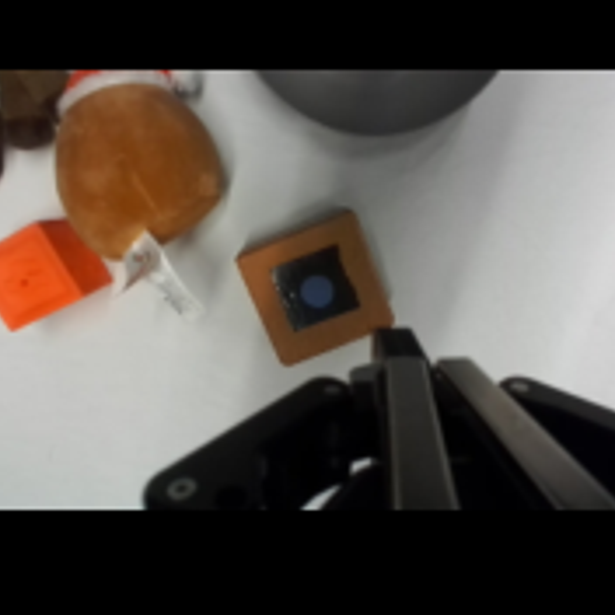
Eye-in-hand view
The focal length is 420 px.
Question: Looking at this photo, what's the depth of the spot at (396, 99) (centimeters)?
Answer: ~28.7cm

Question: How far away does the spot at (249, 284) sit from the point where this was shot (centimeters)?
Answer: ~29.6cm

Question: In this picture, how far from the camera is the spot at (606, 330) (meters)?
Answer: ~0.353m

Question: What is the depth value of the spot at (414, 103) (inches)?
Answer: ~10.8in

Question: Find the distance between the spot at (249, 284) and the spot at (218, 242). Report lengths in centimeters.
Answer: ~5.4cm

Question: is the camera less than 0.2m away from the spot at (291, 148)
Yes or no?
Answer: No

